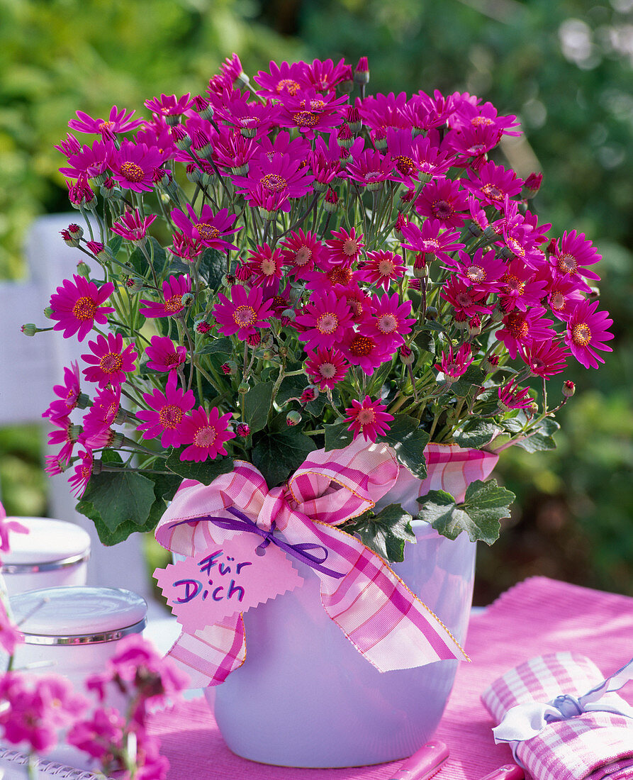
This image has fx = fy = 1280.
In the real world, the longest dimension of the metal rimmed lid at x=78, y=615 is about 7 cm.
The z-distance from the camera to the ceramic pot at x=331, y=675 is 72 cm.
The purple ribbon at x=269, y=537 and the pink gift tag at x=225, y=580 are 3 cm apart.
